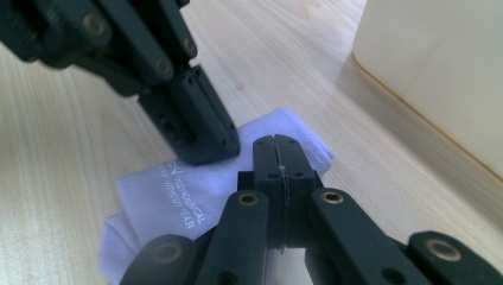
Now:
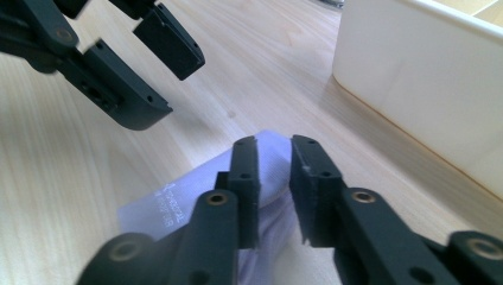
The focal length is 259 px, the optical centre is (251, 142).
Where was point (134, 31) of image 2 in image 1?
moved
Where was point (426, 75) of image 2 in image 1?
[467, 56]
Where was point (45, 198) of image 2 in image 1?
[28, 162]
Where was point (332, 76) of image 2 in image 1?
[352, 56]
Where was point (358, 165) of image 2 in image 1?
[376, 152]
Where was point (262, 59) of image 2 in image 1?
[276, 31]
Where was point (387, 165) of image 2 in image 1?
[406, 155]
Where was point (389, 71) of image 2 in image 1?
[422, 51]
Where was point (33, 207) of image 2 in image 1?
[14, 170]
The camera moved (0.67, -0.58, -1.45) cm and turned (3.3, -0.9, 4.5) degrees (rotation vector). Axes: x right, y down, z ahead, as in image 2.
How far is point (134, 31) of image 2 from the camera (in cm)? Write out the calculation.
Match in image 1: it moved, so can't triangulate
Estimated depth ≈ 14.6 cm
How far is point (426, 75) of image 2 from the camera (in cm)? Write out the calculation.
Match in image 1: (467, 56)
Lens distortion: small
Corrected for the turn = (467, 56) rotated by (-3.3, 0.9, -4.5) degrees = (463, 55)
Disparity in x = 463 - 426 = 37 px
Pixels from centre = 463 - 251 = 212 px
Depth = (focal length * move right - pixels from centre * move ahead) / disparity = (259 * 0.67 - 212 * (-1.45)) / 37 = (173.53 - (-307.4)) / 37 = 480.93 / 37 = 13.0 cm
